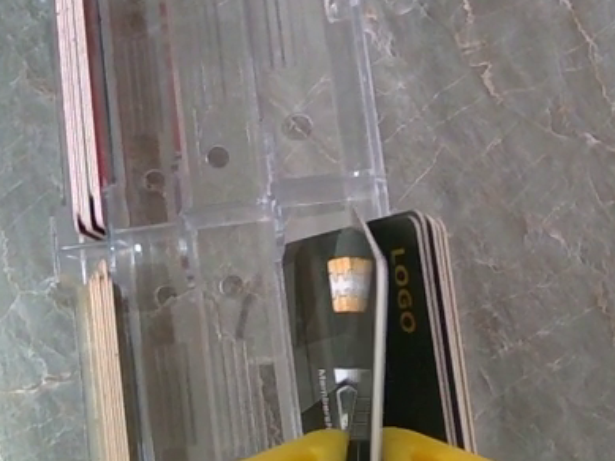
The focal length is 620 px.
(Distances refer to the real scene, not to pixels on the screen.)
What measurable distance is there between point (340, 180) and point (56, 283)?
10.6 cm

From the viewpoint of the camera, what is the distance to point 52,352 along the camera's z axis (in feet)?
0.730

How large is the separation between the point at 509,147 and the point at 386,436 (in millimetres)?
159

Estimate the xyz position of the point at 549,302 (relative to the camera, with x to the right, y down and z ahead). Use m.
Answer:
(0.086, 0.026, 0.214)

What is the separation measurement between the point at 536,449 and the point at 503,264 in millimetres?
66

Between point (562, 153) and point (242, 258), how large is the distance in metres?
0.121

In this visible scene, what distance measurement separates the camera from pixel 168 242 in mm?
223

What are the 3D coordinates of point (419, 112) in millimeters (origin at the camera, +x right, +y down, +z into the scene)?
(41, -43, 222)

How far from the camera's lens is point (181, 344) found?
0.721ft

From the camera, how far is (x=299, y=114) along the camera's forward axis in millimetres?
225

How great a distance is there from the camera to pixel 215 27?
0.229m

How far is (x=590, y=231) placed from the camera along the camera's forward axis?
0.215m

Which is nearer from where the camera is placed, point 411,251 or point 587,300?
point 411,251

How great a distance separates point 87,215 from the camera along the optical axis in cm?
17.1

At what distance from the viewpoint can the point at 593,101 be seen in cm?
21.8

